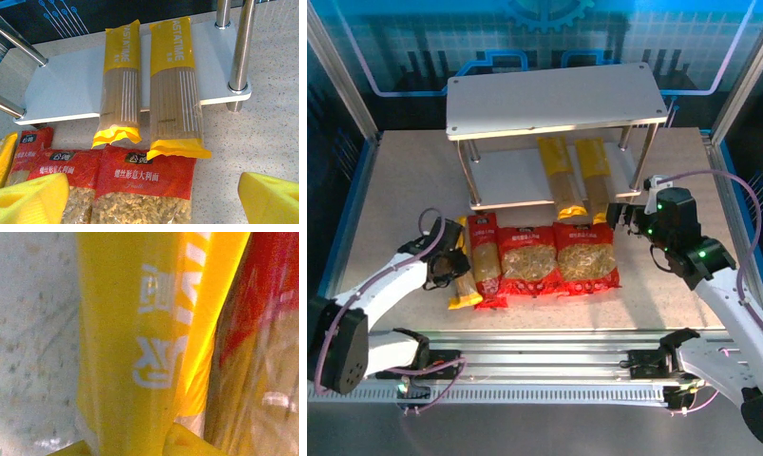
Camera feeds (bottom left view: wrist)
Between point column 258, row 299 and the red pasta box @ column 297, row 281, the distance is 1.4 centimetres.
From where the picture was taken, the red pasta box @ column 297, row 281 is about 10.3 centimetres away.
A straight line from point column 41, row 350 to point column 63, row 369 would be 1.2 centimetres long.
